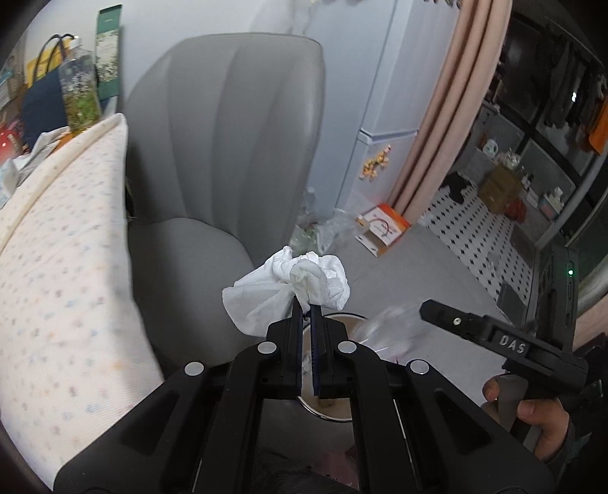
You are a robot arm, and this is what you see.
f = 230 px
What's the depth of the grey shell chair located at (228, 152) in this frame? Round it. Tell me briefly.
43 cm from the camera.
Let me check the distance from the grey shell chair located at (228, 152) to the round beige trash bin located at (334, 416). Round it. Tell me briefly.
Around 59 cm, point to point.
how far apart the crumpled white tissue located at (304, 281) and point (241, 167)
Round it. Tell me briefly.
Straight line: 38 cm.
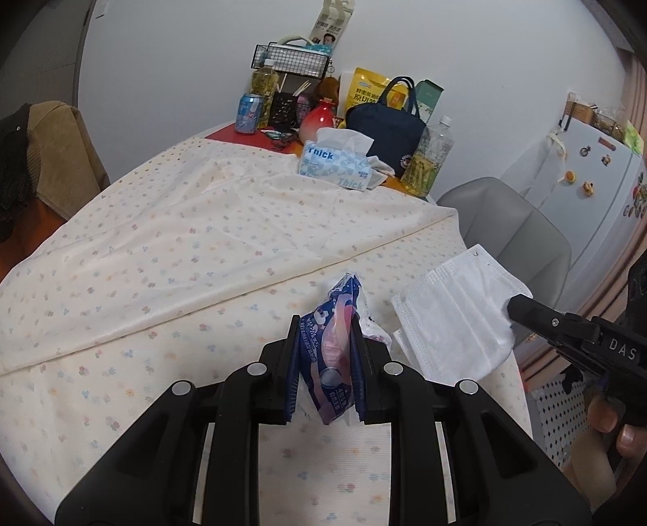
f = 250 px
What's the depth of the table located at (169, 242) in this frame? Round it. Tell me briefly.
24 cm from the camera.
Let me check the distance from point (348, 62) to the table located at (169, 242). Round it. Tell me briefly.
Around 92 cm, point to point.
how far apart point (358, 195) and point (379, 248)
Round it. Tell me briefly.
Straight line: 15 cm.
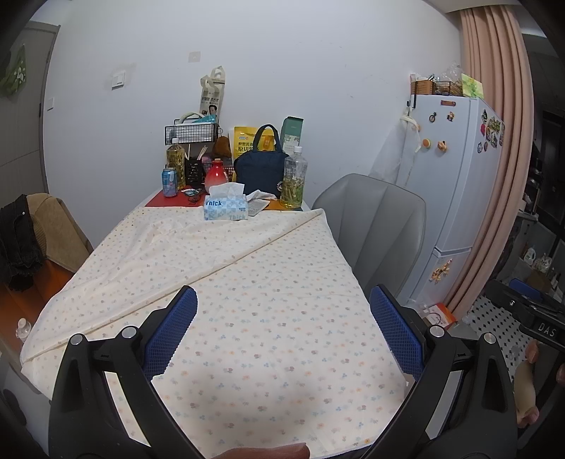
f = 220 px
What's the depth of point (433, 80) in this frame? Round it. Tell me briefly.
84 cm from the camera.
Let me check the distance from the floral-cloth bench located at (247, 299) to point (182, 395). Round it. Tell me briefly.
Around 22 cm, point to point.
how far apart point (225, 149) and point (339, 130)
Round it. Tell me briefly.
Straight line: 65 cm.
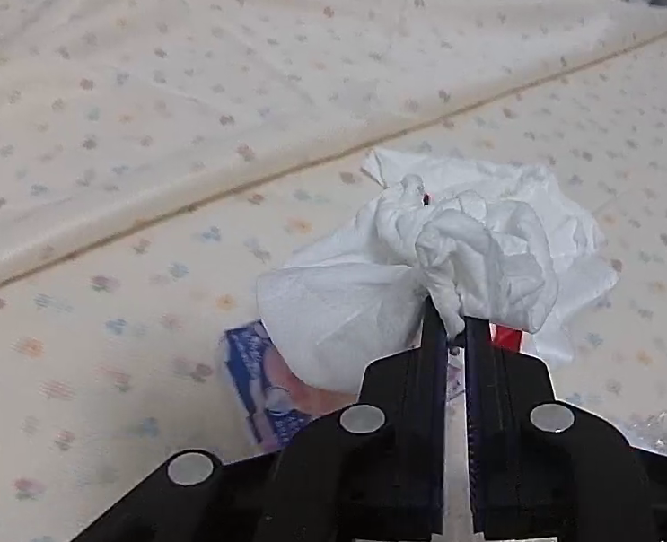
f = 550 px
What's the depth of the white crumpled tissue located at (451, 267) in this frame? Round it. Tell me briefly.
12 cm from the camera.
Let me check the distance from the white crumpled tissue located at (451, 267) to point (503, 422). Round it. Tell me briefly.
Around 4 cm, point to point.
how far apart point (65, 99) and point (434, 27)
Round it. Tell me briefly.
Straight line: 26 cm.
